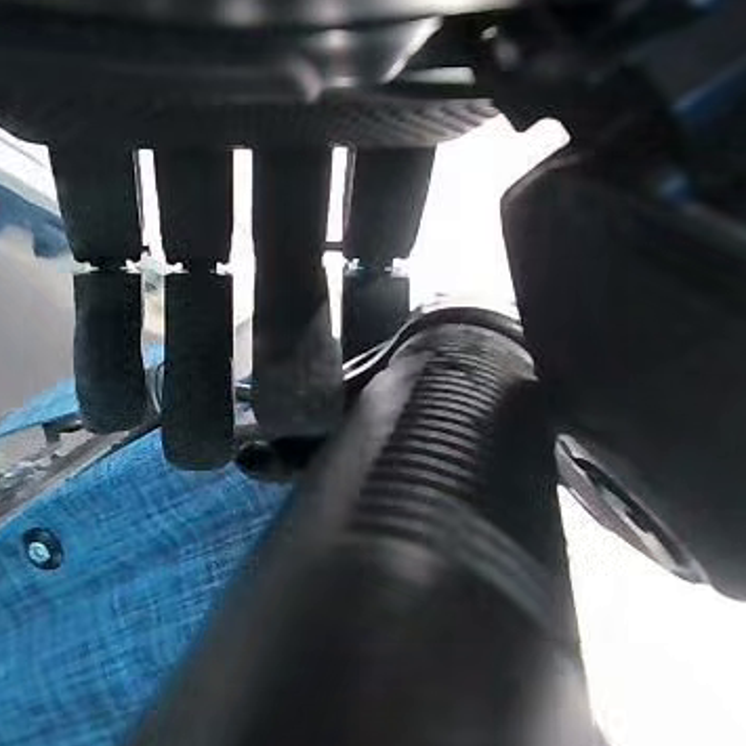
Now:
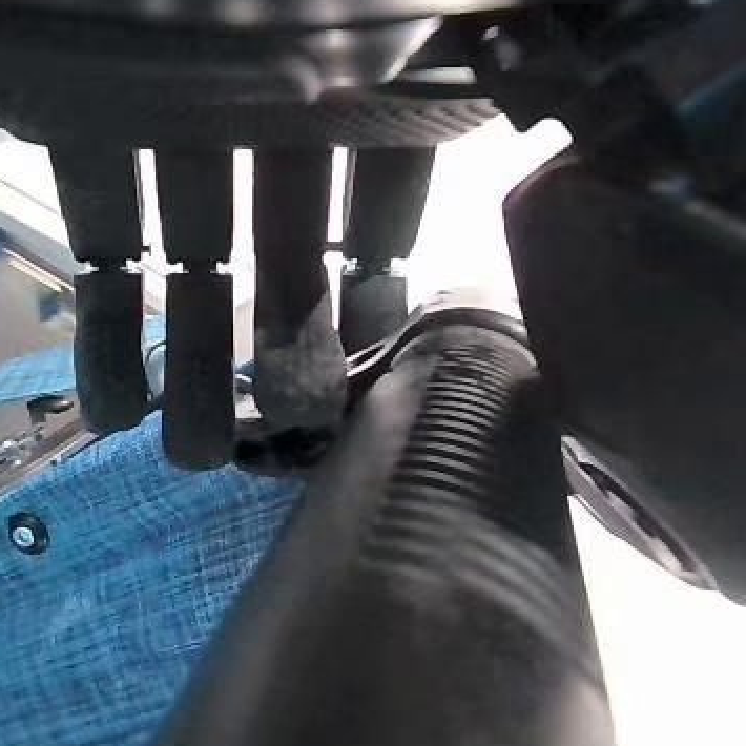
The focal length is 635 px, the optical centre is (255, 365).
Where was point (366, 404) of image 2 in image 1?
on the gripper
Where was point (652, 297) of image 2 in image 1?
on the gripper
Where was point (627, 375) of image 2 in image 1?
on the gripper
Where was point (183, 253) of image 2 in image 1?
on the gripper
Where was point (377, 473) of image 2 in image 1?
on the gripper
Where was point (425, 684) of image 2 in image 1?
on the gripper
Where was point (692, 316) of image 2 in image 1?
on the gripper
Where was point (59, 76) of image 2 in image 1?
on the gripper
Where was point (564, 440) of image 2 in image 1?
on the gripper
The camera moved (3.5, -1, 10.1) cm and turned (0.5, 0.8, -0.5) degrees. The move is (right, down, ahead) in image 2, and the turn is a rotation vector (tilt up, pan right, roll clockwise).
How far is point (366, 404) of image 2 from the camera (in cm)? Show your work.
In image 1: it moves with the camera, so can't triangulate
Depth ~ 8.6 cm
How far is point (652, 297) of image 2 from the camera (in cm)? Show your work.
In image 1: it moves with the camera, so can't triangulate
Depth ~ 6.4 cm
